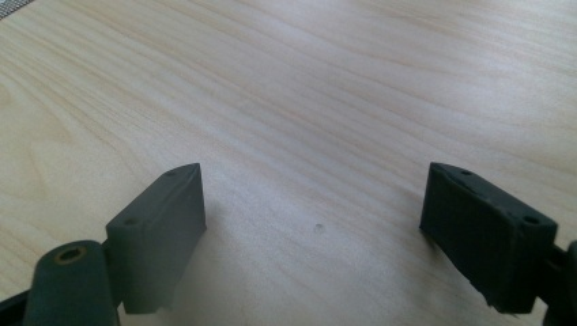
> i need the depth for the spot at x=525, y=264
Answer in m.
0.062
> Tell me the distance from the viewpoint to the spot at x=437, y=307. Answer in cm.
9.0
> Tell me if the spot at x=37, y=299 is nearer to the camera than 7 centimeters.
Yes
